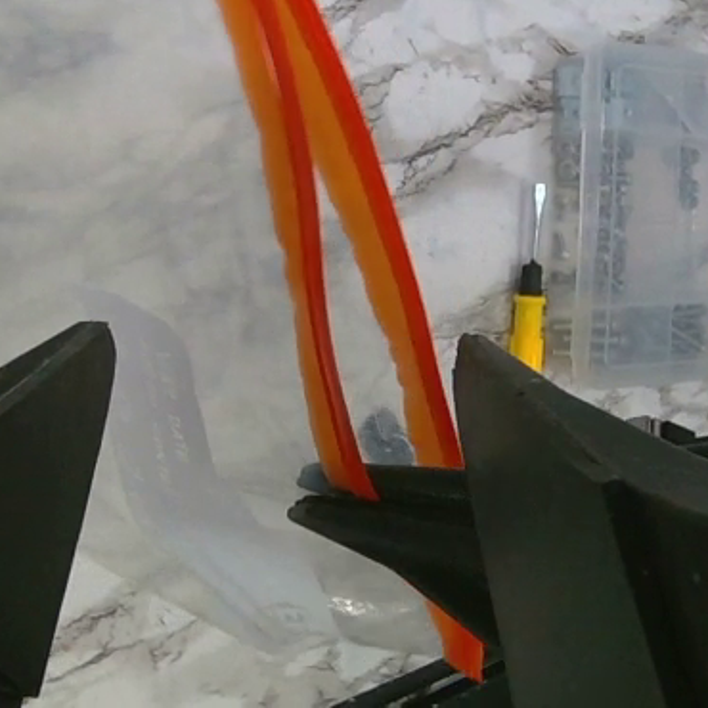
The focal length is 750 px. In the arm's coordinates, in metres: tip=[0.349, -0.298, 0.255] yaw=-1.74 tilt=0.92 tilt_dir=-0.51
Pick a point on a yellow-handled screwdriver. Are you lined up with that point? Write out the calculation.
Yellow-handled screwdriver: pixel (527, 339)
Spot straight below the gripper: (103, 284)
Error right in the image ≈ 0.244 m
Error up in the image ≈ -0.038 m
Image right, in the arm's axes = (cos(yaw), sin(yaw)) = (cos(-1.74), sin(-1.74)) = (-0.168, -0.986)
Image up, in the arm's axes = (-sin(yaw), cos(yaw)) = (0.986, -0.168)
Move = error right × image right + error up × image up = 0.244 × (-0.168, -0.986) + (-0.038) × (0.986, -0.168) = (-0.078, -0.234) m
Target = tip + move = (0.349, -0.298) + (-0.078, -0.234) = (0.271, -0.532) m
Distance to move = √((-0.078)² + (-0.234)²) = 0.247 m
Lined up (within 0.02 m)? 0.247 ≥ 0.02, so no
